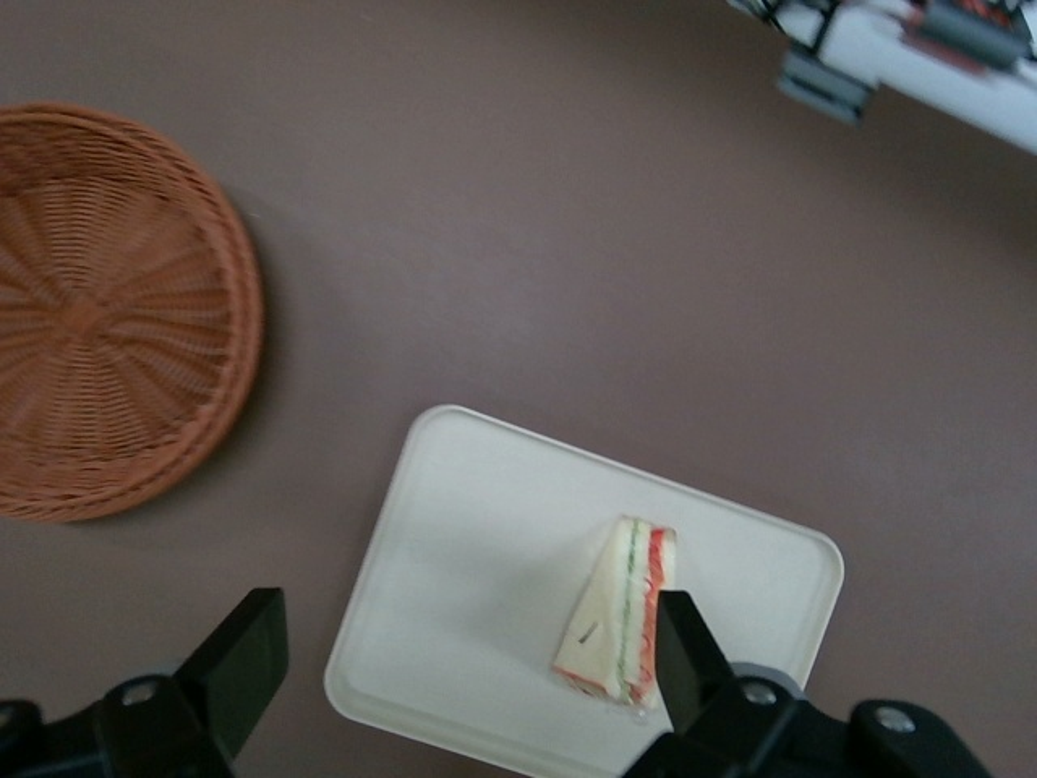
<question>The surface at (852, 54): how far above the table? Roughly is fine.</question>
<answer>approx. 9 cm</answer>
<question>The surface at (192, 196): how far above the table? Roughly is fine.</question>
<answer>approx. 5 cm</answer>
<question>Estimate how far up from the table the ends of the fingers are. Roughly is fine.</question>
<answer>approx. 35 cm</answer>
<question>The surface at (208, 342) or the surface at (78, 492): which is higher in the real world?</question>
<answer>the surface at (78, 492)</answer>
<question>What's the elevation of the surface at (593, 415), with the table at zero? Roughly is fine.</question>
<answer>approx. 0 cm</answer>
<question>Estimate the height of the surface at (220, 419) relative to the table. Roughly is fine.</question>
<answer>approx. 6 cm</answer>
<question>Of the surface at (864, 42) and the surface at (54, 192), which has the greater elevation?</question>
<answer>the surface at (864, 42)</answer>
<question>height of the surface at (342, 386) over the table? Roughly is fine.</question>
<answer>approx. 0 cm</answer>
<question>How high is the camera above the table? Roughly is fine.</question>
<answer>approx. 51 cm</answer>
